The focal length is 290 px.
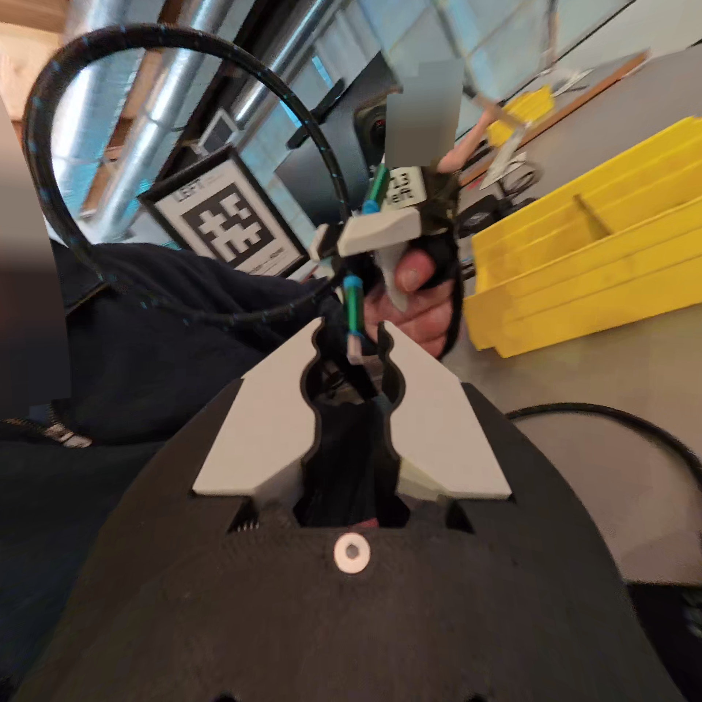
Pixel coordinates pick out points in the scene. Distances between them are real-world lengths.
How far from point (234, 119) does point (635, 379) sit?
537.1cm

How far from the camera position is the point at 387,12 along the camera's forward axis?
366.2 cm

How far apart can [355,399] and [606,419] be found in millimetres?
1331

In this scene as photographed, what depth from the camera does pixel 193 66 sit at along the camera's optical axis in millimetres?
2756

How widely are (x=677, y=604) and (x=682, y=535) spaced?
6.0 centimetres

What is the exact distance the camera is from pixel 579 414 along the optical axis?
257 mm

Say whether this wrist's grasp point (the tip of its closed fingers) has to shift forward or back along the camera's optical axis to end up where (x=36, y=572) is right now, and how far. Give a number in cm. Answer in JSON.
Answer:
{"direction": "forward", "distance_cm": 3.7}

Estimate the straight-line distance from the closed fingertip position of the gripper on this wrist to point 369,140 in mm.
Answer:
162

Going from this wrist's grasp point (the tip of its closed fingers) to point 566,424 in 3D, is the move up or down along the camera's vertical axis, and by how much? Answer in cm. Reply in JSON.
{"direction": "down", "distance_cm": 7.9}

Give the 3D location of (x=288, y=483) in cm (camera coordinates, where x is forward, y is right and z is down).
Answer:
(6.8, -1.4, 3.0)

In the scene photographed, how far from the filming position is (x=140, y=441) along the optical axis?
0.848 ft

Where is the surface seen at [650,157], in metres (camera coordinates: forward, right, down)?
(0.350, 0.356, -0.230)

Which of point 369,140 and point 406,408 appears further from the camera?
point 369,140

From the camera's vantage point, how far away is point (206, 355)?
328 mm

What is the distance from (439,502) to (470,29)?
544.8cm

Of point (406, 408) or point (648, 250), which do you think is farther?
point (648, 250)

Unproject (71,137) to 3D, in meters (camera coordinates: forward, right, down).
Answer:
(2.610, -2.477, -1.894)

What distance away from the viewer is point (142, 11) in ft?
6.97

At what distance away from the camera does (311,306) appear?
42.9 centimetres

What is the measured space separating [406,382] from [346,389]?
1440 millimetres

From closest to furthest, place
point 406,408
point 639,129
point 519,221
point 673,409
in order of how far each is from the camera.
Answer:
point 406,408 → point 673,409 → point 519,221 → point 639,129

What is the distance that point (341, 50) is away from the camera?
3.76 m

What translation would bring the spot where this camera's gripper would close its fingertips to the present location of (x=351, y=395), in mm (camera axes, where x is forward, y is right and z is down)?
(1383, 0, 245)

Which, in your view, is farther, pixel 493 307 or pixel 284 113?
pixel 284 113

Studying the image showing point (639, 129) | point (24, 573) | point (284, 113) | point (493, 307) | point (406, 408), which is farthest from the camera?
point (284, 113)

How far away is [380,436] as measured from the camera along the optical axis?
379mm

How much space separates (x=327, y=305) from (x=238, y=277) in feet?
0.42
